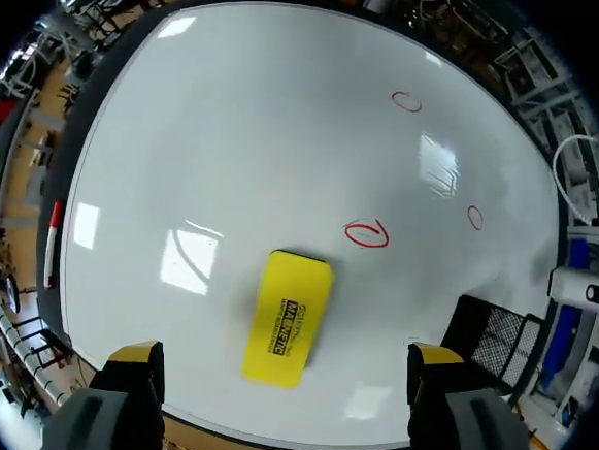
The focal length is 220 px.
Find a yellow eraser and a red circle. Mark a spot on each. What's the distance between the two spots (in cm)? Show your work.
Yellow eraser: pixel (293, 294), depth: about 15.2 cm
Red circle: pixel (394, 97), depth: about 16.7 cm
Gap across the image: about 22.5 cm
Depth gap = 16.7 - 15.2 = 1.5 cm
Distance = sqrt(gap across the image^2 + depth gap^2) = sqrt(22.5^2 + 1.5^2) = 22.5 cm
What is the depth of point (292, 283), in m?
0.152
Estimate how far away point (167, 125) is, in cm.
16.9
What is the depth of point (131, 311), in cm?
18.2
